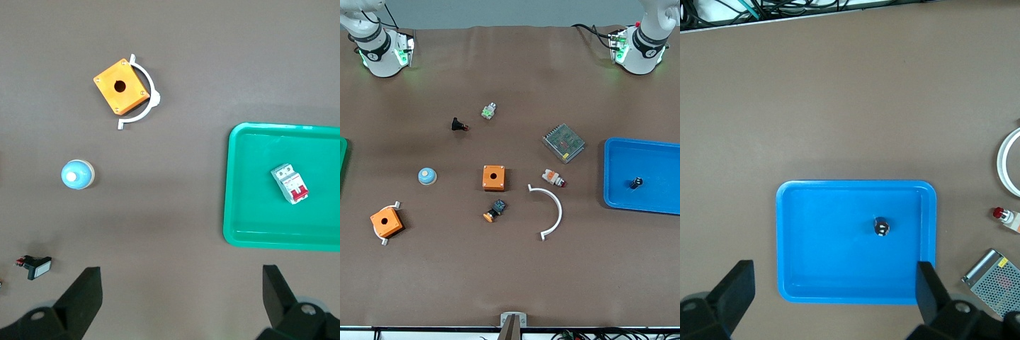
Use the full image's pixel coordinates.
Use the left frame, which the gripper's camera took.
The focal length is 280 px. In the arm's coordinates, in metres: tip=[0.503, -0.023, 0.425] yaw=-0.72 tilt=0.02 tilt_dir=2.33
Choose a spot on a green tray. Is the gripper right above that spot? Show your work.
Green tray: pixel (229, 184)
Where the gripper would land: (196, 175)
Offset right in the picture ≈ 0.070 m
Offset up in the picture ≈ -0.016 m
Picture right, in the arm's axes = (cos(yaw), sin(yaw)) = (cos(-0.72), sin(-0.72)) = (0.752, -0.659)
Picture up, in the arm's axes = (-sin(yaw), cos(yaw)) = (0.659, 0.752)
Move = offset right × picture right + offset up × picture up = 0.070 × (0.752, -0.659) + (-0.016) × (0.659, 0.752) = (0.042, -0.058) m
Goal = tip + move = (0.503, -0.023) + (0.042, -0.058) = (0.545, -0.081) m
Length of the move = √(0.042² + (-0.058)²) = 0.072 m
Lined up (within 0.02 m)? 0.072 ≥ 0.02, so no
